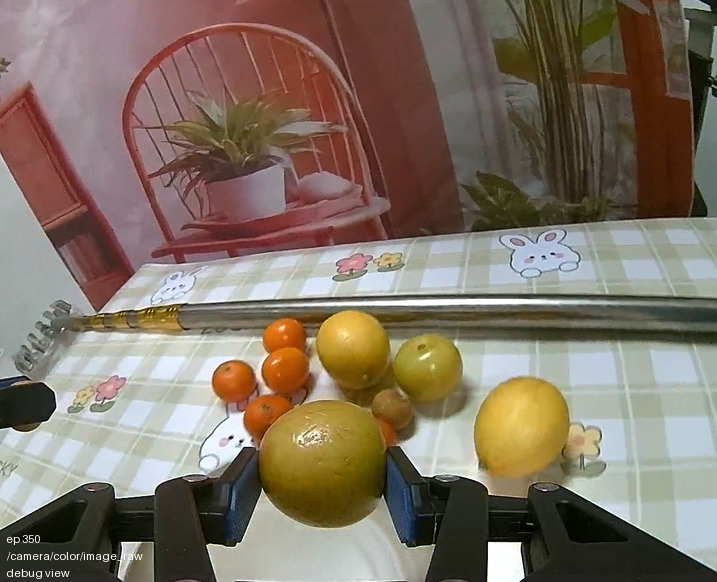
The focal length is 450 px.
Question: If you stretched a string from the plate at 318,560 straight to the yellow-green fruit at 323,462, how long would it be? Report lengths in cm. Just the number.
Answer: 16.8

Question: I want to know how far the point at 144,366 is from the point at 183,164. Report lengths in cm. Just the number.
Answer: 42.1

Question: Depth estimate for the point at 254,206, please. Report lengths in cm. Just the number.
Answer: 78.6

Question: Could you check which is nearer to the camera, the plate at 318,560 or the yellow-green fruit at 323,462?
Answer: yellow-green fruit

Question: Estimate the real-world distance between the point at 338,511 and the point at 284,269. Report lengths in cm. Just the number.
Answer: 46.7

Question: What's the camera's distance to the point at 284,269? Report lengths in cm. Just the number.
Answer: 56.7

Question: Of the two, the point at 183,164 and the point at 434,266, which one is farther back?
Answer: point at 183,164

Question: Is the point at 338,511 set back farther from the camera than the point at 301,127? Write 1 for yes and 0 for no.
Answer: 0

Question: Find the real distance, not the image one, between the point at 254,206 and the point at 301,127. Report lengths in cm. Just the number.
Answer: 17.5

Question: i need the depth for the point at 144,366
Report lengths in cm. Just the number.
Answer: 47.8

